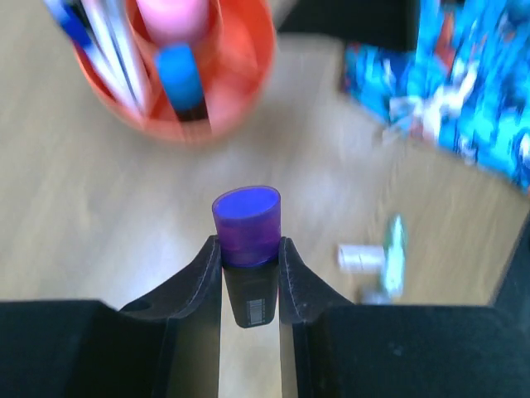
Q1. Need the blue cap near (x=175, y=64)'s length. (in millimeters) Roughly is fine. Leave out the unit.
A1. 42

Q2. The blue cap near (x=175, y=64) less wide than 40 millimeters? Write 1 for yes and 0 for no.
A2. 1

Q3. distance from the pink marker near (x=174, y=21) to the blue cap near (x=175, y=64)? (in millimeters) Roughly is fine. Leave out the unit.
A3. 24

